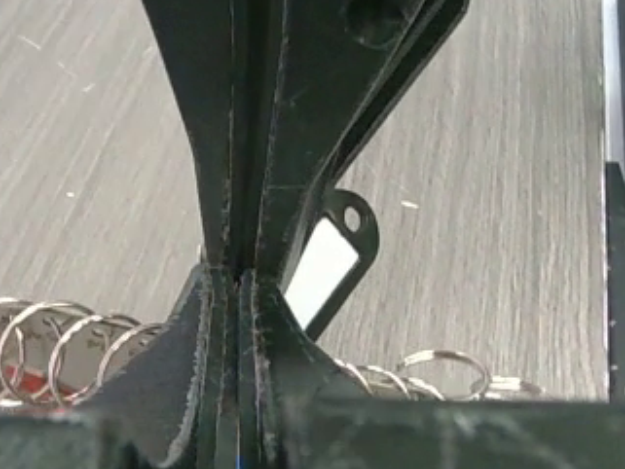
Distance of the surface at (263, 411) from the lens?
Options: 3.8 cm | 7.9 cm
7.9 cm
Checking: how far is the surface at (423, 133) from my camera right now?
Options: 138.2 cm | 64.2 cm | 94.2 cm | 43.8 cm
43.8 cm
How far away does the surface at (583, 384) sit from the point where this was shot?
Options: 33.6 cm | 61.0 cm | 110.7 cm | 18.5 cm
33.6 cm
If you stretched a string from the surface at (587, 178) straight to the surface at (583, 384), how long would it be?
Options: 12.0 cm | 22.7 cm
12.0 cm
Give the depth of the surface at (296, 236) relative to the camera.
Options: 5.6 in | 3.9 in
5.6 in
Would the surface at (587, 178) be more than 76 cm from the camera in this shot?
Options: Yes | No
No
